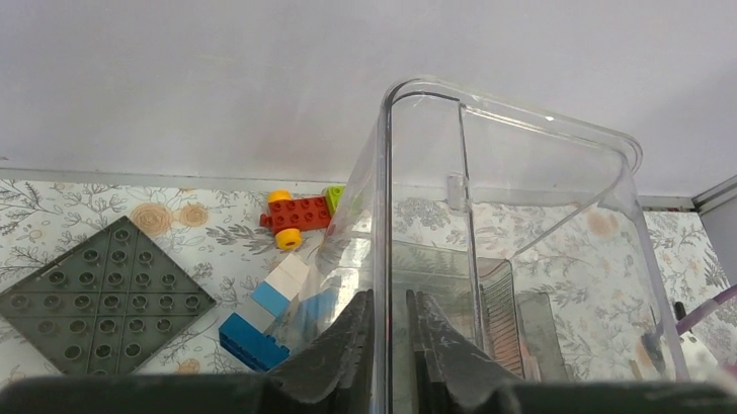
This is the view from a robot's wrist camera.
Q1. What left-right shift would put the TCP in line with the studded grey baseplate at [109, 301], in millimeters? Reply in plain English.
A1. Seen from the wrist camera, the studded grey baseplate at [109, 301] is offset from the fingertips by 269 mm to the left.

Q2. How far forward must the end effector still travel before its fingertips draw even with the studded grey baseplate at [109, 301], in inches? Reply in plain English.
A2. Measured along the approach axis, the fingertips are short of the studded grey baseplate at [109, 301] by 5.4 in.

